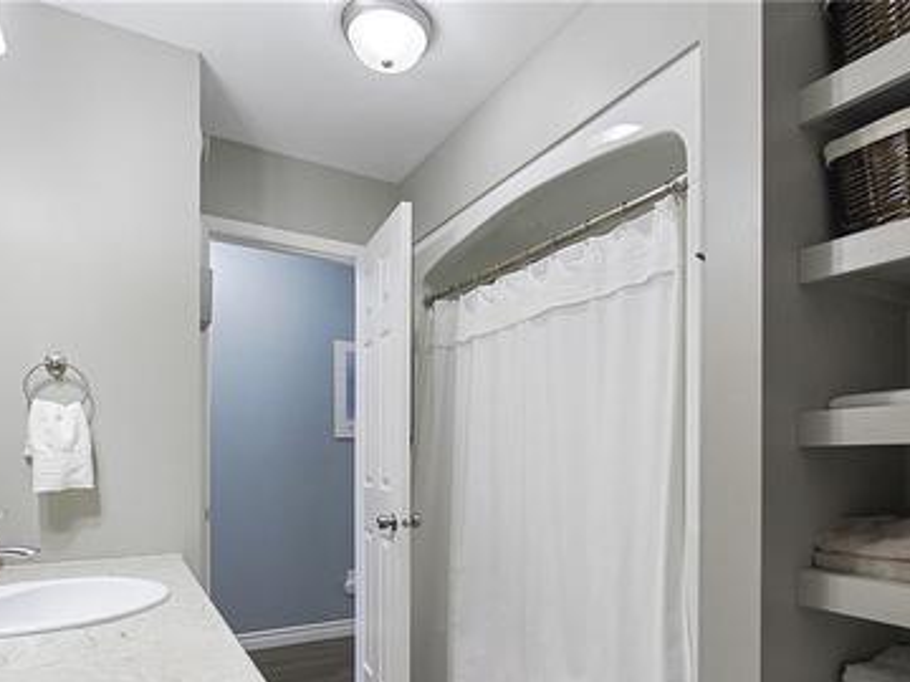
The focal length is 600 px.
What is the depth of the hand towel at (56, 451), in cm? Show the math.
Opposite edges: (59, 401), (59, 492)
True span ≈ 26.3 cm
Span in pixels = 492 - 401 = 91 px
Distance = focal length * true span / span in pixels = 600 * 26.3 / 91 = 173.4 cm
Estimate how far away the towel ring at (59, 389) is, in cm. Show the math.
Opposite edges: (21, 389), (92, 389)
True span ≈ 21.3 cm
Span in pixels = 92 - 21 = 71 px
Distance = focal length * true span / span in pixels = 600 * 21.3 / 71 = 180.0 cm
